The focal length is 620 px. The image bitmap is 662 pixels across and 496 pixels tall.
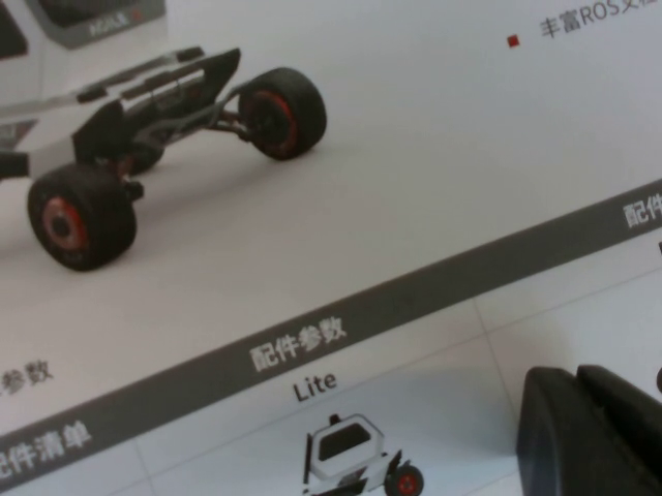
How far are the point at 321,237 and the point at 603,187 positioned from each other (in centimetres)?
5.5

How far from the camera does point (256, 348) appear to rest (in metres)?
0.111

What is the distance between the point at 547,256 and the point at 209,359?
65mm

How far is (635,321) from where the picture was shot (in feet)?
0.389

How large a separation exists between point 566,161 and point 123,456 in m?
0.097

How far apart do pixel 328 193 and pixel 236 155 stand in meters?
0.018

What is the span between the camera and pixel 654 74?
0.407ft

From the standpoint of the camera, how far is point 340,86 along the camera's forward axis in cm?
11.8

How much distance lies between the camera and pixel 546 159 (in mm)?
120

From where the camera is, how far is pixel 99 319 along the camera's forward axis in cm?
10.9

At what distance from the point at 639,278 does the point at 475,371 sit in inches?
1.44

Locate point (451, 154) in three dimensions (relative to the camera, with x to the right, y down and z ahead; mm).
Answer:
(23, -19, 118)

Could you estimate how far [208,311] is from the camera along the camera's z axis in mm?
111

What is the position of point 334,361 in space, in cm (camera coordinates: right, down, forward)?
(0.1, 1.9, 11.2)

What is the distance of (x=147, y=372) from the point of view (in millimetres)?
109

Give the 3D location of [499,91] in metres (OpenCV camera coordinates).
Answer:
(0.033, -0.032, 0.121)

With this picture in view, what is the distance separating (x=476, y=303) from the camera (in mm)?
116

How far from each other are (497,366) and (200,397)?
5.4cm
